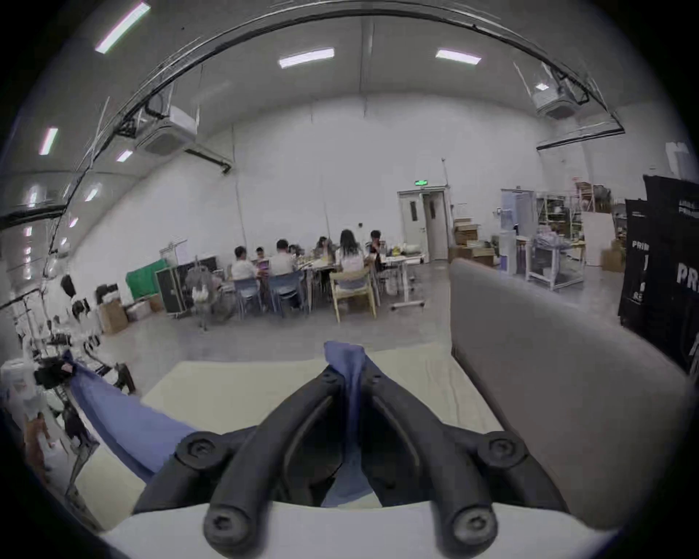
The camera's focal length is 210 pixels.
The camera is separated from point (327, 192) by 5.43 m.
A straight line from point (327, 192) to point (263, 179) would be 1.98 m long.
From the viewpoint, point (224, 140) is farther than point (380, 321) by approximately 2.18 m.
From the look of it, point (378, 168) is 5.27 m from the camera.
Relative to the camera, point (263, 179) sits at a depth of 5.31 m.
The camera depth at point (197, 329) is 3.33 m.
Relative to the camera, point (213, 261) sits at a depth of 5.70 m.
